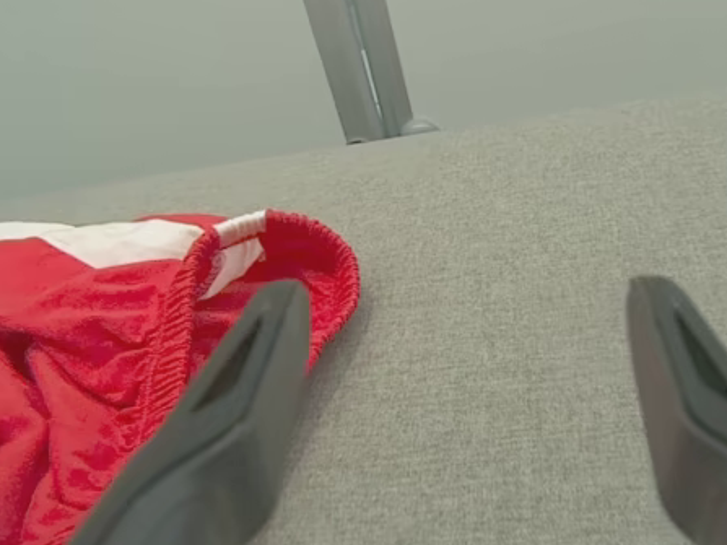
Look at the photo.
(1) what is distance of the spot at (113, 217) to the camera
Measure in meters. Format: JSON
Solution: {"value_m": 0.455}
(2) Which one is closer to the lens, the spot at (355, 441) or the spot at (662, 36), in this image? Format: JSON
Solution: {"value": "spot at (355, 441)"}
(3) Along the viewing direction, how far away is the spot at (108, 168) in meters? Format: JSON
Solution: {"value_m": 0.852}
